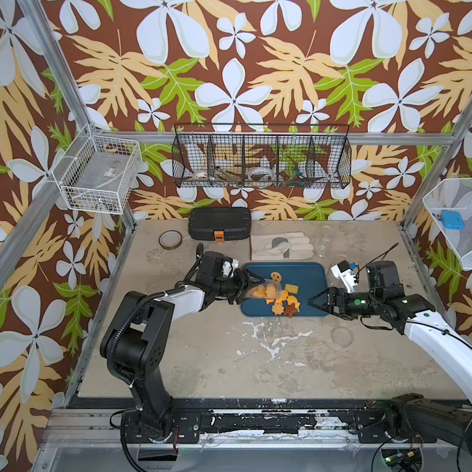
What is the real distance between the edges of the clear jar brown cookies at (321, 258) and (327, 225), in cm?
14.1
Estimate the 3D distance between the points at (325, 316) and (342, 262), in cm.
26.6
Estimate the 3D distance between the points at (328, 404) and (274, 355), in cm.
19.9
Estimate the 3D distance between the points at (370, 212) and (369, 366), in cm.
65.3
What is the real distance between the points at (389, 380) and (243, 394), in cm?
42.8
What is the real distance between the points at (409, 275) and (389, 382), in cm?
41.8
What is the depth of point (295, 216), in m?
1.259
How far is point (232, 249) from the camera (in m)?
1.154
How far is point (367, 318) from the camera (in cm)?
69.7
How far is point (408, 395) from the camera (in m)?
0.699
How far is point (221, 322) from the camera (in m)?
0.950
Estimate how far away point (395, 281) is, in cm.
64.2
